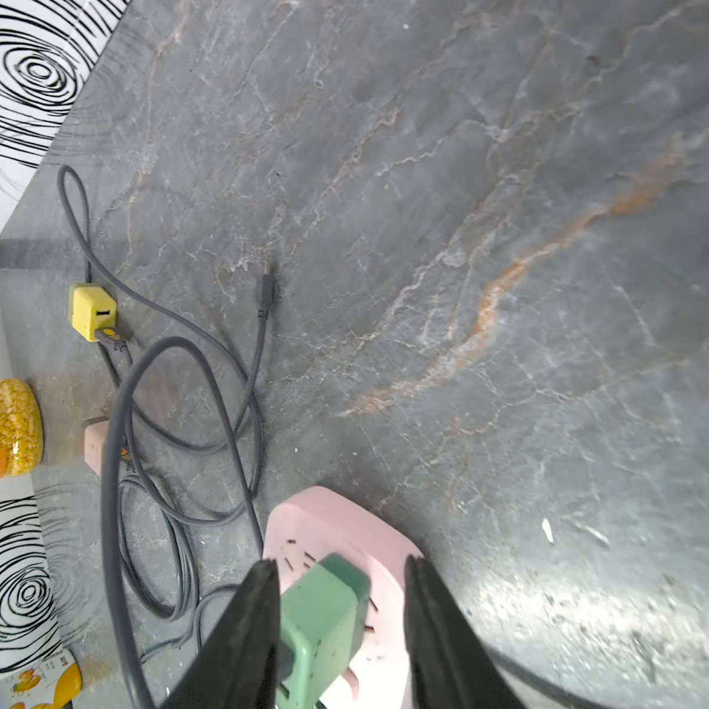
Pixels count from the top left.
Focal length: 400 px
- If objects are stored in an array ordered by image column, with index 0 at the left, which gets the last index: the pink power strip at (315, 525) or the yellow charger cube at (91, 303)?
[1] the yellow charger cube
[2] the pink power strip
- [2] the pink power strip
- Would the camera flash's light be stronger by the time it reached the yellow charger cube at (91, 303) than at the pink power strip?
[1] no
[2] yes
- [1] no
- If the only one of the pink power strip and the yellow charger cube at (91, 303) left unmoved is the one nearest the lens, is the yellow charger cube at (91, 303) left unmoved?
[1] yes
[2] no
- [2] no
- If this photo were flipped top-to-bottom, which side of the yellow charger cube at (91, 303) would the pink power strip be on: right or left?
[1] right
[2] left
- [1] right
